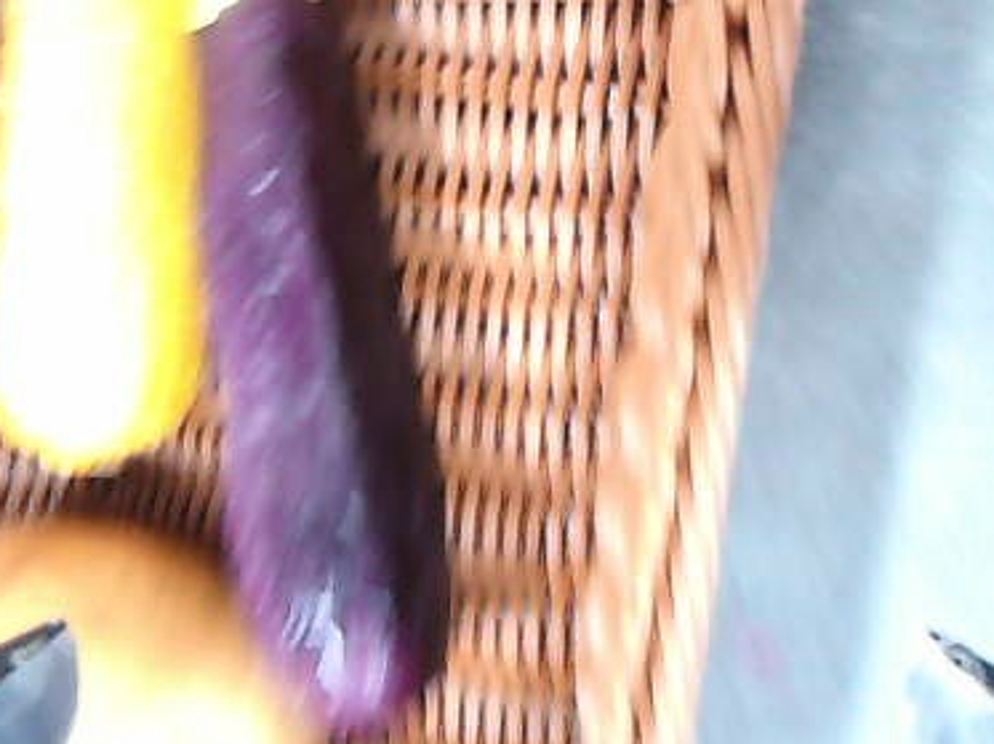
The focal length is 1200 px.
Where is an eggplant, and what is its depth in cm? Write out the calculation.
Position in the image: (331, 478)
Opposite edges: (212, 301), (395, 286)
Size in pixels = sqrt((395 - 212)^2 + (301 - 286)^2) = 184 px
Actual size ≈ 3.5 cm
Depth = focal length * actual size / size in pixels = 1200 * 3.5 / 184 = 22.8 cm
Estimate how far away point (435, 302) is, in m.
0.256
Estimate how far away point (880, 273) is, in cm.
23.2
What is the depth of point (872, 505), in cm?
24.0
